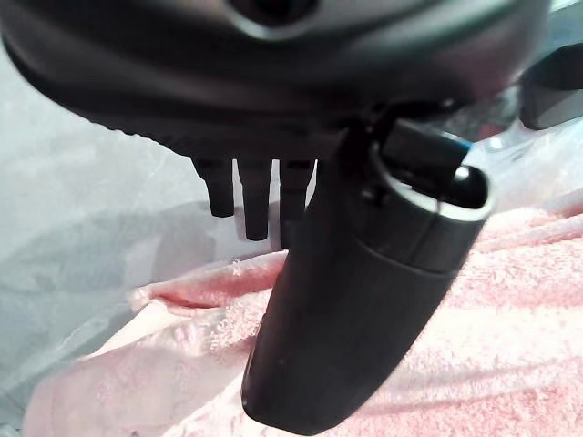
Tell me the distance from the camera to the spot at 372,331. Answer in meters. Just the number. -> 0.055
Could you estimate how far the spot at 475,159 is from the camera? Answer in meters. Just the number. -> 0.148
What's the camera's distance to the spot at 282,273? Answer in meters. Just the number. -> 0.077
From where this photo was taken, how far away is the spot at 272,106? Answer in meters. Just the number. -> 0.051
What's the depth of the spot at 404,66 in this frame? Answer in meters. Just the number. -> 0.043
